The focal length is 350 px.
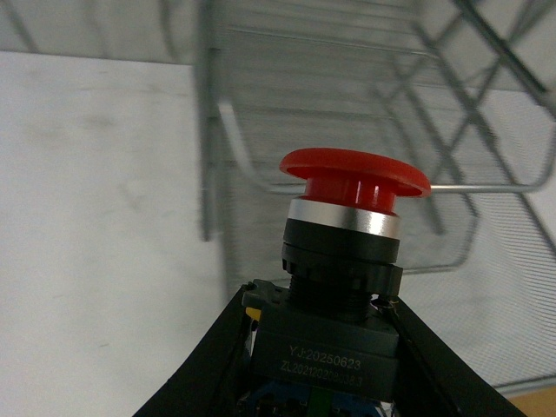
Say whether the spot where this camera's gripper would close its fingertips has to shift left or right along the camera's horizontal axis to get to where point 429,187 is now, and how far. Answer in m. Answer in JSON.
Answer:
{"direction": "right", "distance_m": 0.026}

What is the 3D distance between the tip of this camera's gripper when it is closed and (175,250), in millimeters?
255

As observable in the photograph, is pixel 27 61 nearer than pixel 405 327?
No

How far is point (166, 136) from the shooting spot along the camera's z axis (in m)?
0.410

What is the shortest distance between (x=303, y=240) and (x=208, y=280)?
25.9 centimetres

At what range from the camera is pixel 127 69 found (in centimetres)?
46.0

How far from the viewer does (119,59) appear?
1.521ft

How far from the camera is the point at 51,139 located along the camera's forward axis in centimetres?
37.6

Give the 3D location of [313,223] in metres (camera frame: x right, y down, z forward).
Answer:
(0.008, 0.002, 0.078)

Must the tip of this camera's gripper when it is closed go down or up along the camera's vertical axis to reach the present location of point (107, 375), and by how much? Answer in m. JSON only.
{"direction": "down", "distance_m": 0.103}

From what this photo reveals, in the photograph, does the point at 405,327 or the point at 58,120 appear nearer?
the point at 405,327

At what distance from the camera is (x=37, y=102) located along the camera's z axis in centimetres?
40.1

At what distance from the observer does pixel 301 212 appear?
0.081m

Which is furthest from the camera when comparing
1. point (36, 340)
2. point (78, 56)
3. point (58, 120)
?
point (78, 56)

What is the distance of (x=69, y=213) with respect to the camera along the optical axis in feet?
1.091

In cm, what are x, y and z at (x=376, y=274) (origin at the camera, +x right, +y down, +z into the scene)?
(2.2, 1.3, 7.6)

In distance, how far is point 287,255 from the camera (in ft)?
0.272

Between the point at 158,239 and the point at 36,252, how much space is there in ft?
0.341

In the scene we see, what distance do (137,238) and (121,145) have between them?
0.124 m

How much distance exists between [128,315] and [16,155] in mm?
217

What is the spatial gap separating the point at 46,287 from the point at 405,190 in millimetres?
317

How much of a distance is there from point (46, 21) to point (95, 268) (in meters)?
0.312

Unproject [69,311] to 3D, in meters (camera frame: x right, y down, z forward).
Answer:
(-0.172, 0.081, 0.285)

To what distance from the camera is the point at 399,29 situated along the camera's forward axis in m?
0.418

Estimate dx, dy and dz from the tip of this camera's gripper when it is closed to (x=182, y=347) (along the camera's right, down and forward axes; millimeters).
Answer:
(-88, 90, 185)

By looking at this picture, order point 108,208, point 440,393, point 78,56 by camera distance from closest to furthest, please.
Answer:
point 440,393, point 108,208, point 78,56

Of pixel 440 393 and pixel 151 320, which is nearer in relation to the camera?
pixel 440 393
